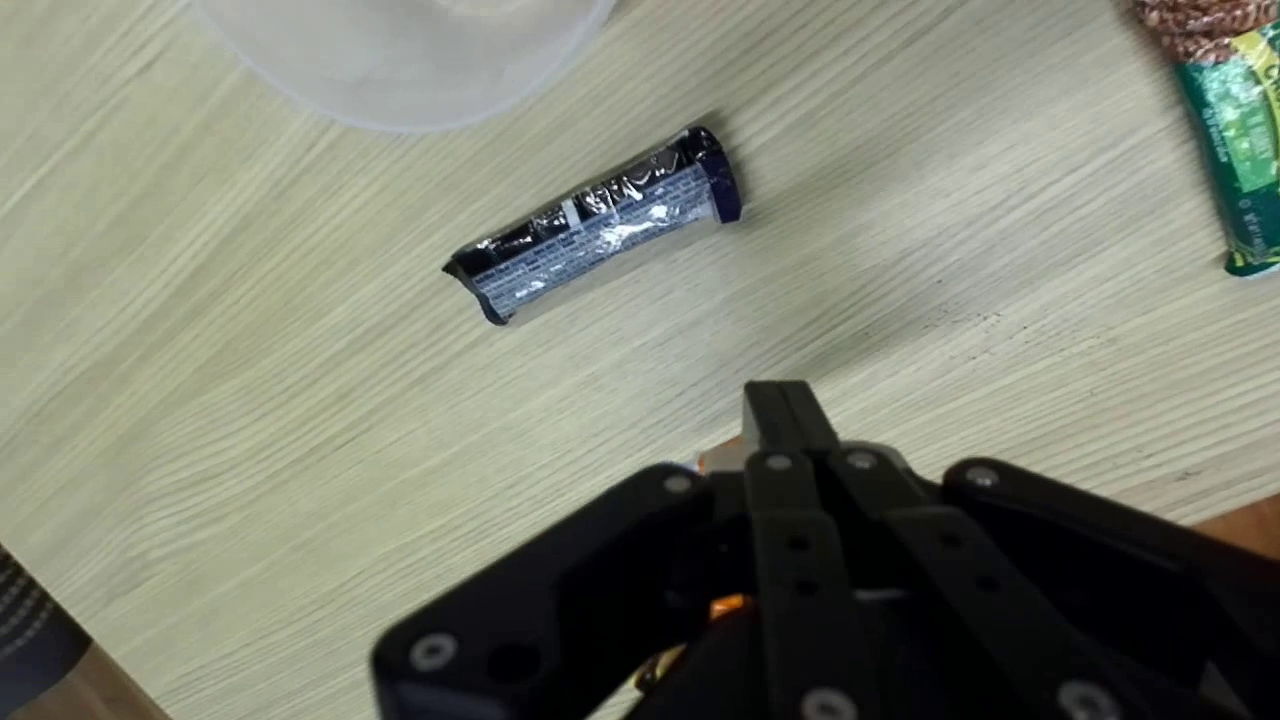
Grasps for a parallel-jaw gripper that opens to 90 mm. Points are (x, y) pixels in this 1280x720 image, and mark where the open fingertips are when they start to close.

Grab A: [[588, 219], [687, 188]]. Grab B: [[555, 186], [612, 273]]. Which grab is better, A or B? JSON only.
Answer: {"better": "B", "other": "too_narrow"}

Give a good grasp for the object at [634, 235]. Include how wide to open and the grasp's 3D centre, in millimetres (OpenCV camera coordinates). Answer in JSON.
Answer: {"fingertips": [[559, 178], [611, 279]], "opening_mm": 57, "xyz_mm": [-31, -62, 372]}

